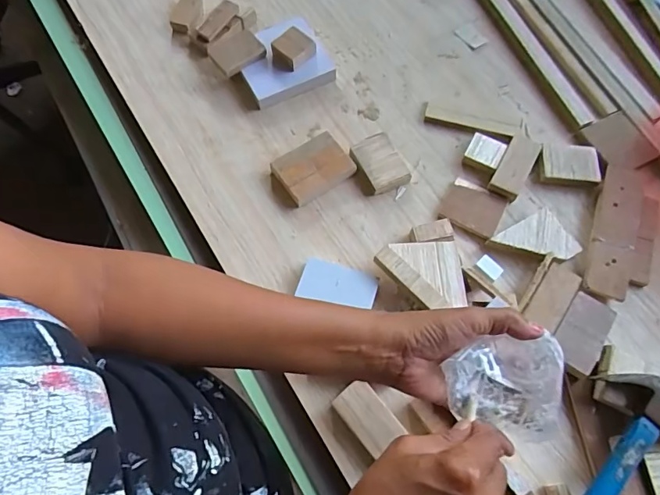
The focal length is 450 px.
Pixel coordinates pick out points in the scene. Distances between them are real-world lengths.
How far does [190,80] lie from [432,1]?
1.177 ft

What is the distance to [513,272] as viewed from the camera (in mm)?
494

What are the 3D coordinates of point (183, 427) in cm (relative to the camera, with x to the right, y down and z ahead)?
(-8.3, 10.2, 25.8)

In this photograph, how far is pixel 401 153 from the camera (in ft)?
1.785

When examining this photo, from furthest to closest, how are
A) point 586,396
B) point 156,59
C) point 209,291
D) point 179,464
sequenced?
point 156,59 > point 586,396 > point 209,291 > point 179,464

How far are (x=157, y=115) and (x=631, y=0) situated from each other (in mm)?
661

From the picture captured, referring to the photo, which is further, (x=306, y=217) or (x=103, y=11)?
(x=103, y=11)

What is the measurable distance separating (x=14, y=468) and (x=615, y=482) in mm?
442

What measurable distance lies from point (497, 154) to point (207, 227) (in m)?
0.349

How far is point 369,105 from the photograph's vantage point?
579 millimetres

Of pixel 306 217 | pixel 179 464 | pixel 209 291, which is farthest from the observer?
pixel 306 217

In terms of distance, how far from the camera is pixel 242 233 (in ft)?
1.690

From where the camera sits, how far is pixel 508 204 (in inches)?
20.54

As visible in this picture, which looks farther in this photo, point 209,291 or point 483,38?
point 483,38

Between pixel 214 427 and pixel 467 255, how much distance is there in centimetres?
33.2

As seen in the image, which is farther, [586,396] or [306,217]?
[306,217]

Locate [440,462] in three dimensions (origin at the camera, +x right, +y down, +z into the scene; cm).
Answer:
(5.9, 11.5, 24.3)

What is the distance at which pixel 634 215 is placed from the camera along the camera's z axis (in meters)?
0.501

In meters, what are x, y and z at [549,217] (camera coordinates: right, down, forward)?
(0.243, -0.033, 0.502)

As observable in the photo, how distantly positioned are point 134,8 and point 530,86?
1.834ft

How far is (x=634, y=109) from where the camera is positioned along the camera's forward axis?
22.05 inches

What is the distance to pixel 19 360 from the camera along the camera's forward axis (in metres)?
0.157

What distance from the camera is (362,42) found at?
61.5cm
